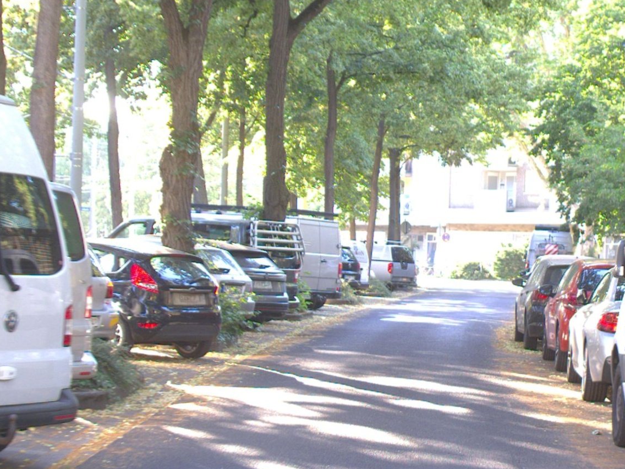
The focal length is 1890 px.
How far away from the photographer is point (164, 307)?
23352 millimetres

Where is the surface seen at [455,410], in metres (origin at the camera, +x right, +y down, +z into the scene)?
(1.35, 1.65, 17.74)

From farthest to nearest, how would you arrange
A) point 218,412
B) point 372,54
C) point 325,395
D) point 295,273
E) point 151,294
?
point 372,54 → point 295,273 → point 151,294 → point 325,395 → point 218,412

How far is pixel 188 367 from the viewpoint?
2256 cm

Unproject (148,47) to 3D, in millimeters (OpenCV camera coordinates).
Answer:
(-3607, -4110, 41755)

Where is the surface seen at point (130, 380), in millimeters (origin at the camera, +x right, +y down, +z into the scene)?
(-1705, 1354, 17628)

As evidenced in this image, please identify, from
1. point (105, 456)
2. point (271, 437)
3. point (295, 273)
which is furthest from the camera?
point (295, 273)

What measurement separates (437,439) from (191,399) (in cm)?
405

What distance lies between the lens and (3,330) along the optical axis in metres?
11.6

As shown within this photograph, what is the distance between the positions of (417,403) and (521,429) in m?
2.28

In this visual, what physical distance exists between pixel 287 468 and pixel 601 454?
2.81 metres

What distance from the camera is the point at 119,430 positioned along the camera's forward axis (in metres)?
15.3

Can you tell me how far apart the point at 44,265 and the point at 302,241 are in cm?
2408

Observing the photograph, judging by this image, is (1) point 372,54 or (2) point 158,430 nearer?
(2) point 158,430

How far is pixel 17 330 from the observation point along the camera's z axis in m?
11.8

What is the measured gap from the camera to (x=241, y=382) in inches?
820

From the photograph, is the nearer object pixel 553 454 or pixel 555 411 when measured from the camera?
pixel 553 454

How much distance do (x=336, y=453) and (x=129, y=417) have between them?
2.98m

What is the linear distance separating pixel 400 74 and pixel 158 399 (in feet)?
109

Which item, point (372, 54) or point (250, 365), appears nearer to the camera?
point (250, 365)

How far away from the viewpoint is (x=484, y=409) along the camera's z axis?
59.1ft

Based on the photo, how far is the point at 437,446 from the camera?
582 inches

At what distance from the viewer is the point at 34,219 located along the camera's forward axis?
39.8 ft
